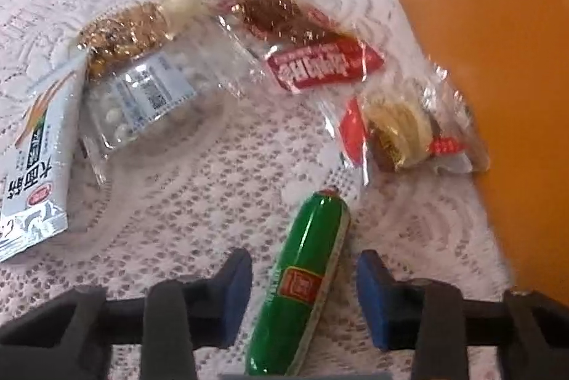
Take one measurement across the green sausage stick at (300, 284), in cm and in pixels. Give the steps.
Physical size ≈ 2.2 cm
Edges: (271, 275), (327, 294)
Apparent size = √((327 - 271)² + (294 - 275)²) = 59 px
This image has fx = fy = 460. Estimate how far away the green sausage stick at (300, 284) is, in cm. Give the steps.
Distance = focal length × physical size / apparent size = 460 × 2.2 / 59 = 17.2 cm
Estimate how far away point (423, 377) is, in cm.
6.2
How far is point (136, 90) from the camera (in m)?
0.25
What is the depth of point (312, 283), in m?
0.17
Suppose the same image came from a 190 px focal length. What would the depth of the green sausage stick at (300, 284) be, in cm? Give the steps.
Distance = focal length × physical size / apparent size = 190 × 2.2 / 59 = 7.1 cm
